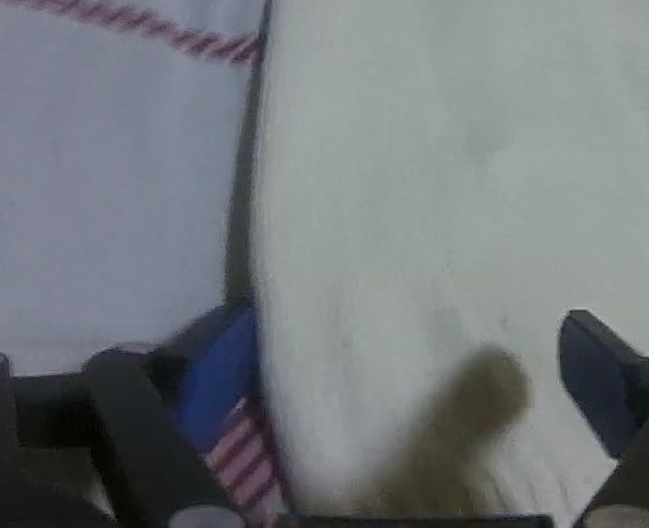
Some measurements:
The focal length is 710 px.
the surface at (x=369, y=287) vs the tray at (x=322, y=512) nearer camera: Not visible.
Euclidean distance the surface at (x=129, y=167) to the surface at (x=378, y=295): 0.064 m.
